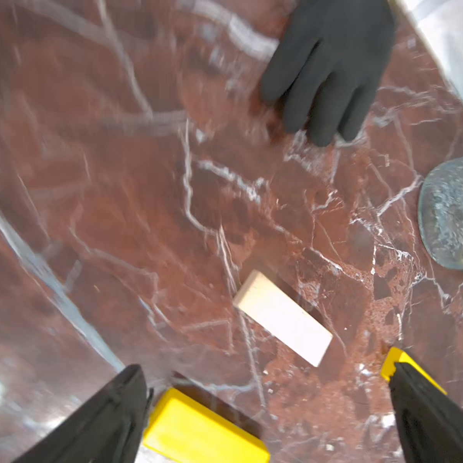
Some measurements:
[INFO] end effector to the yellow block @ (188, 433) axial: 0.035 metres.
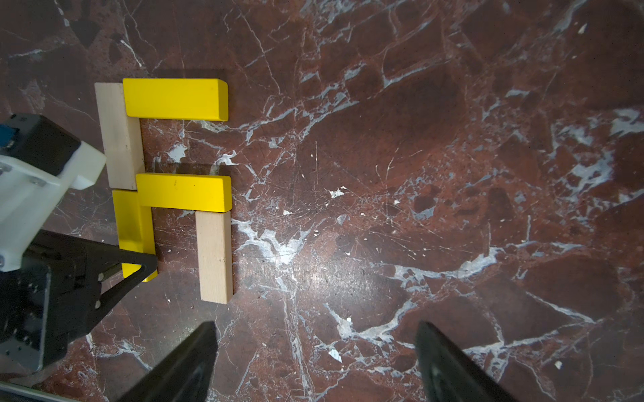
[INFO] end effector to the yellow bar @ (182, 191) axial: 0.128 metres.
